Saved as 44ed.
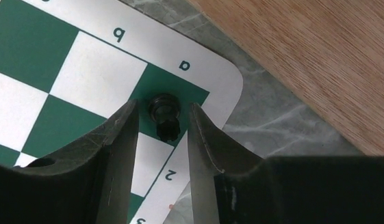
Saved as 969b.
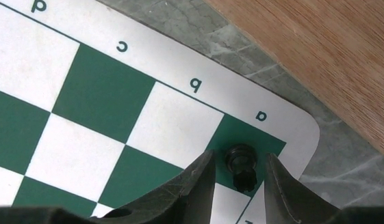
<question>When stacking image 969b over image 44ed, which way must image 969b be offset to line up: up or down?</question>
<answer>up</answer>
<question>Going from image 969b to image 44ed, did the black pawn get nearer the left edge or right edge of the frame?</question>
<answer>left edge</answer>
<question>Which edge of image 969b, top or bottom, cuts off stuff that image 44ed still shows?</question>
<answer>bottom</answer>
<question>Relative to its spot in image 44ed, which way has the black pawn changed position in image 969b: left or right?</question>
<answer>right</answer>
